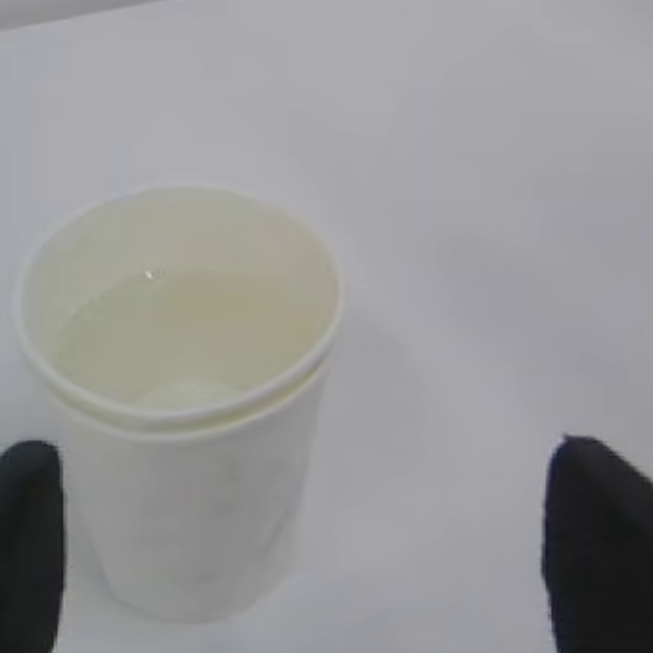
Is the liquid at pixel (169, 339) less than 270 mm from the gripper's fingertips? (Y/N)

Y

